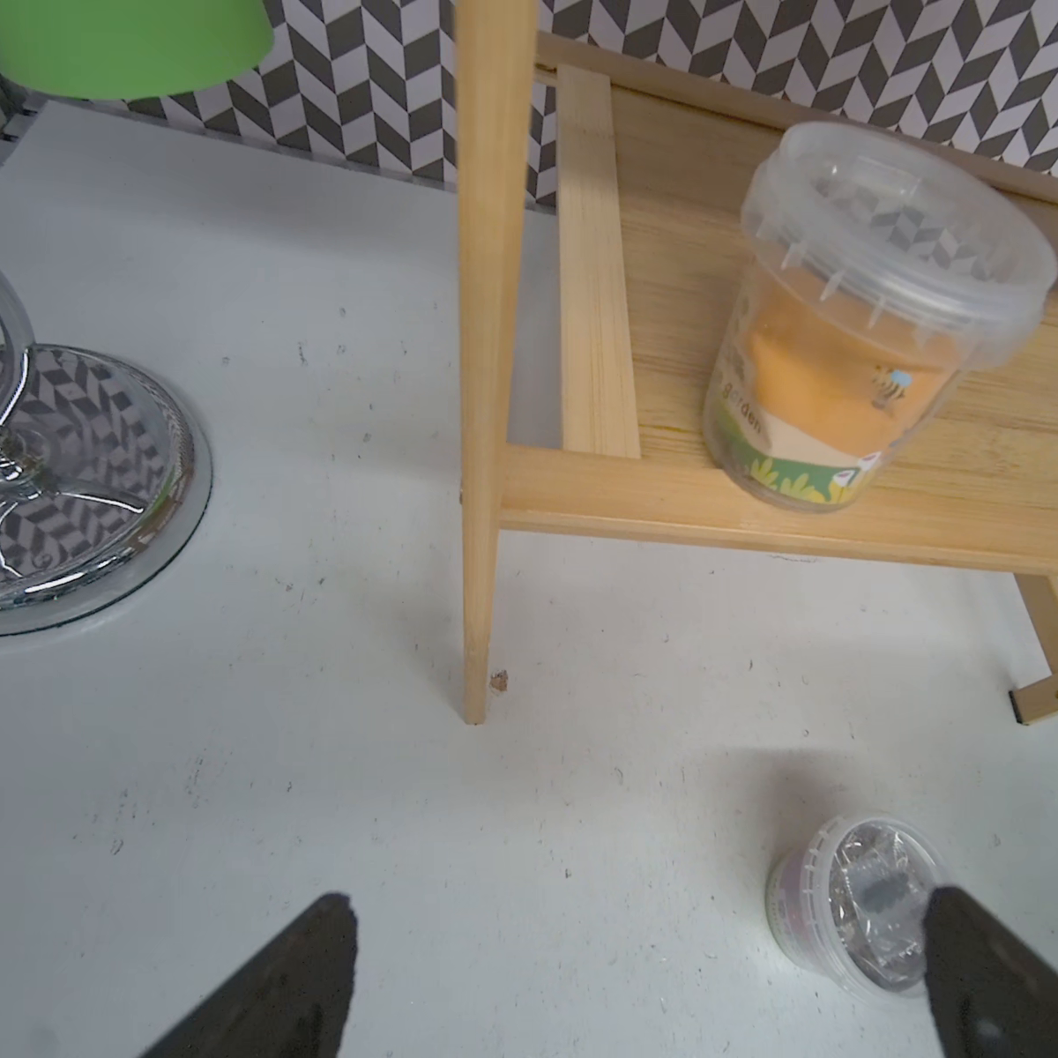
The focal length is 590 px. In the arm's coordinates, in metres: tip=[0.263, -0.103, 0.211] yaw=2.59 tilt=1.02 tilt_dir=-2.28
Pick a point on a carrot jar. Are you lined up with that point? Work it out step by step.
Carrot jar: pixel (898, 277)
Spot straight below the gripper: (499, 924)
Gap right in the image ≈ 0.043 m
Gap up in the image ≈ 0.096 m
Image right, in the arm's axes = (cos(yaw), sin(yaw)) = (cos(2.59), sin(2.59)) = (-0.852, 0.524)
Image up, in the arm's axes = (-sin(yaw), cos(yaw)) = (-0.524, -0.852)
Move = gap right × image right + gap up × image up = 0.043 × (-0.852, 0.524) + 0.096 × (-0.524, -0.852) = (-0.087, -0.059) m
Goal = tip + move = (0.263, -0.103) + (-0.087, -0.059) = (0.176, -0.162) m
Distance to move = √((-0.087)² + (-0.059)²) = 0.105 m
Lined up (within 0.02 m)? 0.105 ≥ 0.02, so no
